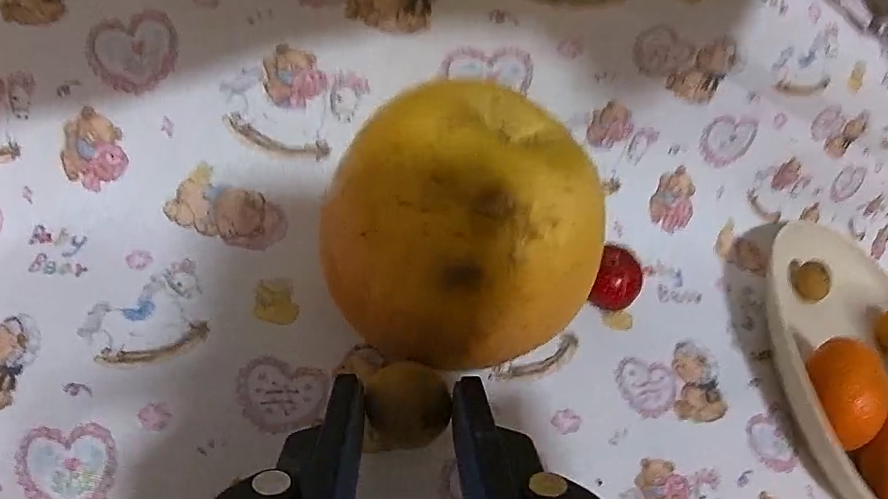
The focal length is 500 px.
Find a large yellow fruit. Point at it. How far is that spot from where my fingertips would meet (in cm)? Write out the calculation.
Where the fingertips would meet: pixel (401, 390), depth ~ 13.1 cm
Large yellow fruit: pixel (465, 209), depth ~ 11.3 cm
Ahead = object depth - fingertip depth = 11.3 - 13.1 = -1.8 cm
Right of the fingertips ~ 1.5 cm
Down from the fingertips ~ -4.7 cm
Total distance = sqrt(ahead**2 + right**2 + down**2) = sqrt((-1.8)**2 + 1.5**2 + (-4.7)**2) = 5.3 cm
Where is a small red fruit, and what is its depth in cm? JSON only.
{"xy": [616, 286], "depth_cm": 17.9}
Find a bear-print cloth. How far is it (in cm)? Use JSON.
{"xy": [57, 296], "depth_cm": 15.0}
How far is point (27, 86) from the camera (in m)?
0.14
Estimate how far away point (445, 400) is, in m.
0.13
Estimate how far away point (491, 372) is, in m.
0.16
